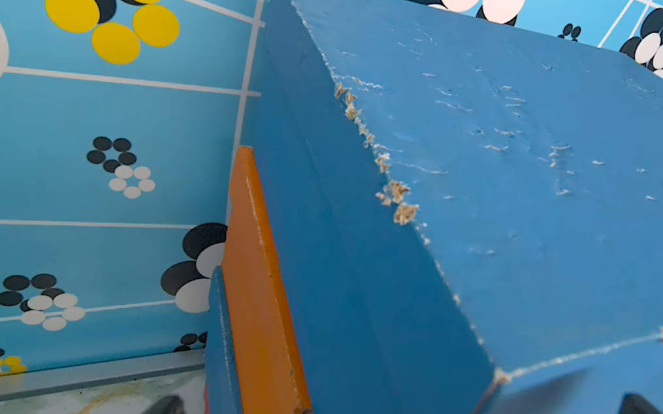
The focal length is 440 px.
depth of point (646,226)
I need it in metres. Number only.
0.143
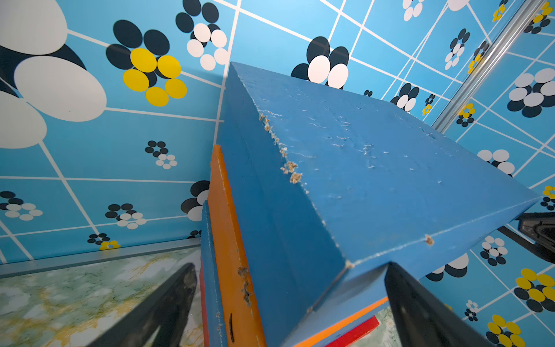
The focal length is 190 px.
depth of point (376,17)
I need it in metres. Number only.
0.413
